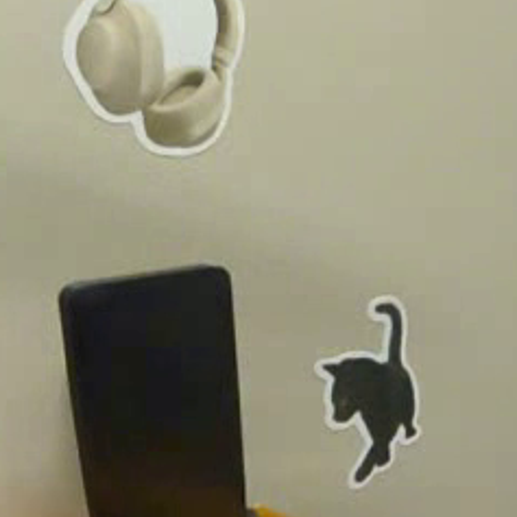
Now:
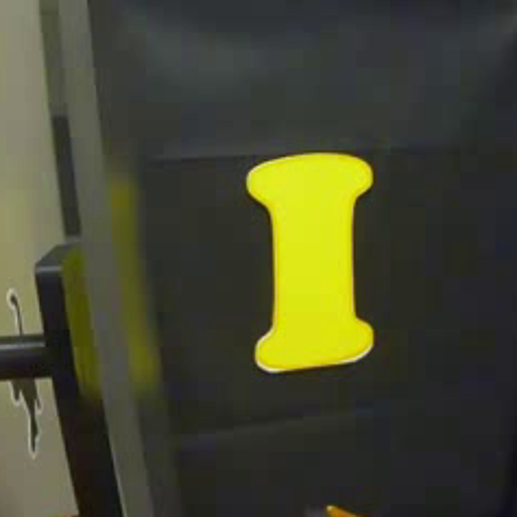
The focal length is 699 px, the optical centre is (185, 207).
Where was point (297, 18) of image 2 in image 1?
out of view
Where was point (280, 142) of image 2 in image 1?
out of view
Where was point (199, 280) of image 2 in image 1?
hidden
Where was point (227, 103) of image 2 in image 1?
hidden
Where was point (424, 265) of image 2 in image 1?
out of view
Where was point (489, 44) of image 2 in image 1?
out of view
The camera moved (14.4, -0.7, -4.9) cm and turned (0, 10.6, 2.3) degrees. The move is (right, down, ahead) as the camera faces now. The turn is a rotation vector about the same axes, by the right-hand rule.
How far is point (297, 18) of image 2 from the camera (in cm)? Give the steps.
Match in image 1: out of view, so can't triangulate
Depth by eye: about 78.5 cm
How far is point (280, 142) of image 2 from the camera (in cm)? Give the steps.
Match in image 1: out of view, so can't triangulate
Depth by eye: about 79.2 cm
